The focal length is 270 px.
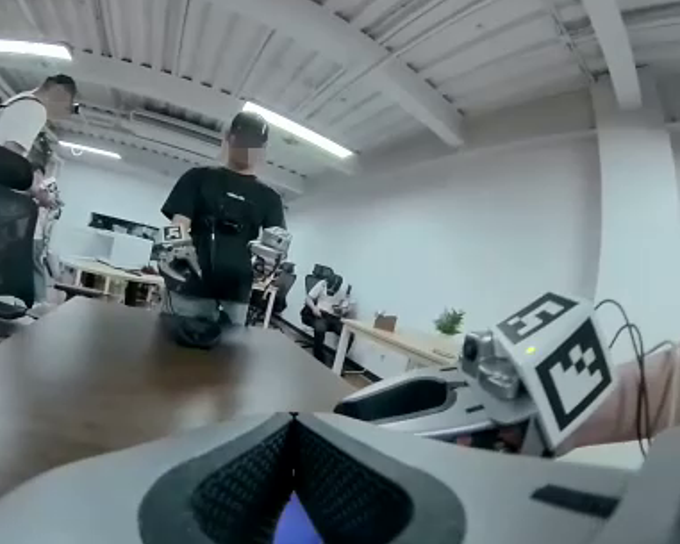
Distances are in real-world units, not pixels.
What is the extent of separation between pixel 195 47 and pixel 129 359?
3041 mm

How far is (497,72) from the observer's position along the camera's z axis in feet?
6.160

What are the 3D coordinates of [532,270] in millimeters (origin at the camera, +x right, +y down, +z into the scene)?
(1562, -20, 2018)

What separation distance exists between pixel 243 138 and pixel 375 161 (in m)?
2.975

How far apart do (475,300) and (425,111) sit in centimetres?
173.6

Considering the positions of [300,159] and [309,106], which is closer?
[309,106]

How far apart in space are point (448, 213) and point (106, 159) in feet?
18.717

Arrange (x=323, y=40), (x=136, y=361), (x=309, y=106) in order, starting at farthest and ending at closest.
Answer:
(x=309, y=106) > (x=323, y=40) > (x=136, y=361)

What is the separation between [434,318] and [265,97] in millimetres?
3119

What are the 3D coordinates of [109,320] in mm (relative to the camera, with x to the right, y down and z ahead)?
(-639, 137, 580)

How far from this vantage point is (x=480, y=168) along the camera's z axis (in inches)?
96.82

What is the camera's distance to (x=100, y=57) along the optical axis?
1.824 metres

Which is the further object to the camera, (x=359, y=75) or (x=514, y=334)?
(x=359, y=75)

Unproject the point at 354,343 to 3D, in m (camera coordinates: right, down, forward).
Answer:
(0.205, 0.958, 3.580)

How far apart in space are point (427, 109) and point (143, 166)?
192.42 inches

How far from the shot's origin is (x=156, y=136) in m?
3.237

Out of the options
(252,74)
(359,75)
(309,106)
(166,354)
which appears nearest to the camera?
(166,354)

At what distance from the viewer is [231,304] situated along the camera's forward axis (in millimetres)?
982

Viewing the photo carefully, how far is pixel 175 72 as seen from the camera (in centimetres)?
230.8

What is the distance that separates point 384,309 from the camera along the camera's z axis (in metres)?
3.188

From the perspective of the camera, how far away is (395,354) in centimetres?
307.3

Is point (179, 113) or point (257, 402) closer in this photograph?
point (257, 402)

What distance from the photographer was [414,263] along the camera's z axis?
2957 mm
